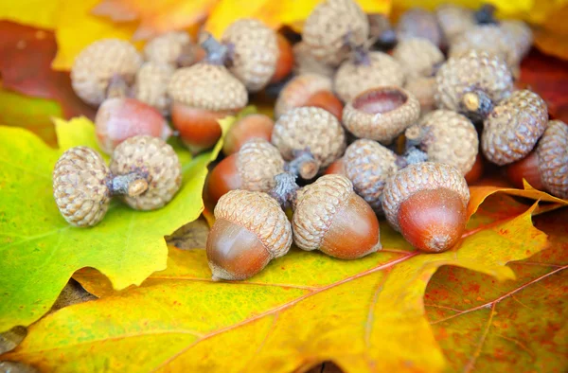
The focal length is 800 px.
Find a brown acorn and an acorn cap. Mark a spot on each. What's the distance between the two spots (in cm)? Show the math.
Brown acorn: pixel (246, 235), depth: about 15.2 cm
Acorn cap: pixel (419, 184), depth: about 15.5 cm
Difference across the image: about 3.5 cm
Depth difference = 15.5 - 15.2 = 0.3 cm
Straight-line distance = sqrt(difference across the image^2 + depth difference^2) = sqrt(3.5^2 + 0.3^2) = 3.5 cm
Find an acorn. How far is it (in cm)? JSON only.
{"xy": [204, 97], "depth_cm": 18.3}
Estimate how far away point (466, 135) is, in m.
0.168
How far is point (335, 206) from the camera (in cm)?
15.6
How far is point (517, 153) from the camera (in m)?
0.168
